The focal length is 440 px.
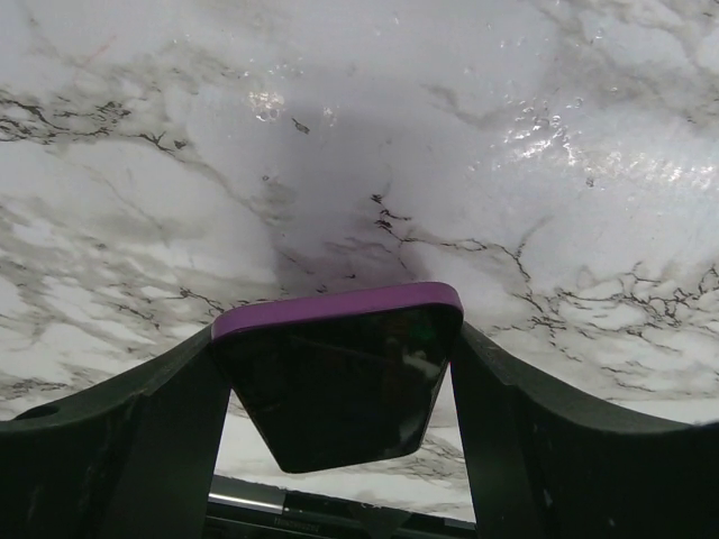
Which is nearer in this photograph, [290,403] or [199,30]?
[199,30]

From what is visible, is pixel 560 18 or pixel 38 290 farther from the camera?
pixel 38 290

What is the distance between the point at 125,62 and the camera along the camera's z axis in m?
0.127

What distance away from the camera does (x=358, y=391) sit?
0.153 m

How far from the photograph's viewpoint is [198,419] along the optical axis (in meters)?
0.109

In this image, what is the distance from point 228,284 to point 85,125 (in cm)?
7.3

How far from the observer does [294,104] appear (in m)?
0.130

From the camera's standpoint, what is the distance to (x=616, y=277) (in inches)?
6.16

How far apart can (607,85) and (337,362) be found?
0.362 feet

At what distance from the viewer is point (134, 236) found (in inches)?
6.59

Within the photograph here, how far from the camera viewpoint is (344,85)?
125 millimetres

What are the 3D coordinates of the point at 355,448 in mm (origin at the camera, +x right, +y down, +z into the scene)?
(-3, 74, 186)

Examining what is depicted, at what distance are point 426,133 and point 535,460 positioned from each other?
9.4 cm

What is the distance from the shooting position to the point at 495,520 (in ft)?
0.319

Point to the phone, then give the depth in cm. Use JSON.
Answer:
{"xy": [337, 393], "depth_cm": 15.2}

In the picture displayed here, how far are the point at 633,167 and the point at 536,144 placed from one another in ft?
0.100

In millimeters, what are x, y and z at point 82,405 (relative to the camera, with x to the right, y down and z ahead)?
(-50, 23, 77)

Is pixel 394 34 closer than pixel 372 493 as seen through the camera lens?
Yes
